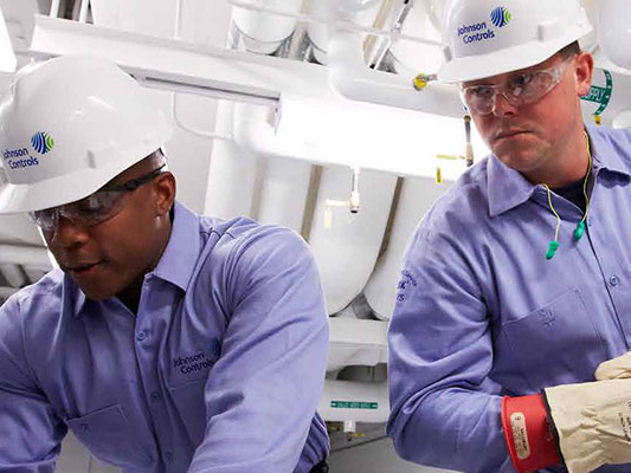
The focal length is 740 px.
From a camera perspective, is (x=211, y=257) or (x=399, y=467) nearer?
(x=211, y=257)

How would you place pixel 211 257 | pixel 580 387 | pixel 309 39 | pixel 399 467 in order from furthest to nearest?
1. pixel 399 467
2. pixel 309 39
3. pixel 211 257
4. pixel 580 387

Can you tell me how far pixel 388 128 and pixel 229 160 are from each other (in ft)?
2.24

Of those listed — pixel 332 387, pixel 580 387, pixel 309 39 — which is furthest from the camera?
pixel 332 387

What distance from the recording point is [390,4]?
2.11 meters

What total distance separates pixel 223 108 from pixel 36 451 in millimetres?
1366

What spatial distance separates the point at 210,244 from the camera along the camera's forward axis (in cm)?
132

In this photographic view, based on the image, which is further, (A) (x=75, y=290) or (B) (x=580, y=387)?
(A) (x=75, y=290)

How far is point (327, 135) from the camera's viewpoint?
1984 mm

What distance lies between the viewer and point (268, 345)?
42.9 inches

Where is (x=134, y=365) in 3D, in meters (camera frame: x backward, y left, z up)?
(-1.26, 0.31, -0.22)

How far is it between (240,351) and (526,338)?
0.46m

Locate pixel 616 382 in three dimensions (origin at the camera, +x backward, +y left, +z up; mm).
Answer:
(-1062, -435, -212)

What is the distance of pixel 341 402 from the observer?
422cm

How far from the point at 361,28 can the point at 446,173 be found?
0.49 m

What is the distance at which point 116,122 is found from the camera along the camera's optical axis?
3.94 ft

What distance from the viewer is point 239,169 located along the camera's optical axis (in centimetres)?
252

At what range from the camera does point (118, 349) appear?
1.27 meters

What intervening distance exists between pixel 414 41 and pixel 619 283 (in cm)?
108

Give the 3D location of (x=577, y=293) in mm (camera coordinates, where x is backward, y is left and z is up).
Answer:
(-1181, -421, -92)

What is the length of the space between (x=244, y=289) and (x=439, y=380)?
0.35m

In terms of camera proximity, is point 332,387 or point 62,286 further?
point 332,387

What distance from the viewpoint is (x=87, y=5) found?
7.78 feet
